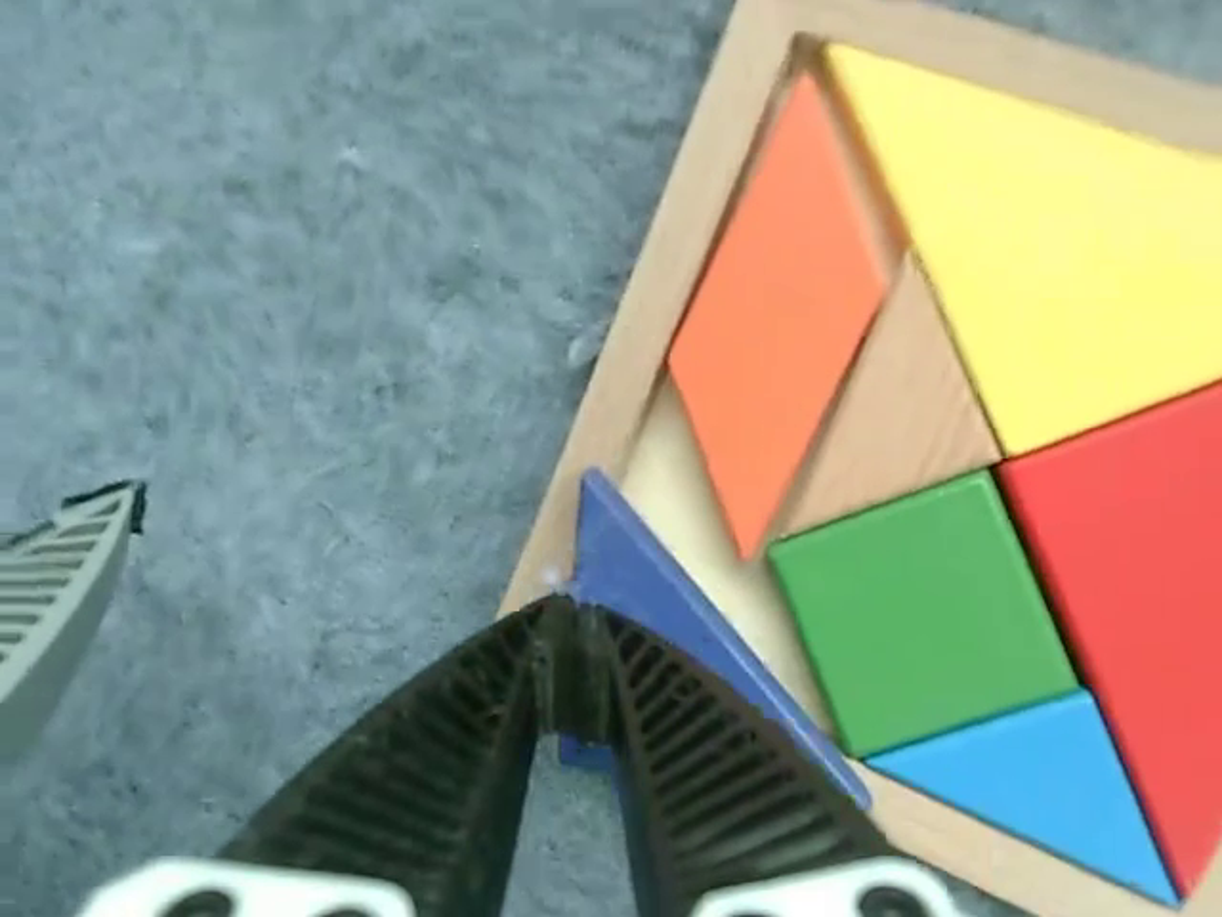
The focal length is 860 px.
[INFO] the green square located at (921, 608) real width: 3.4 centimeters
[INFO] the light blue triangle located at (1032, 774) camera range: 12.5 centimeters
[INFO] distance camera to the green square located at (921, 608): 12.7 centimeters
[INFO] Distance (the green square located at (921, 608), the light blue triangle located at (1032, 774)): 2.8 centimeters
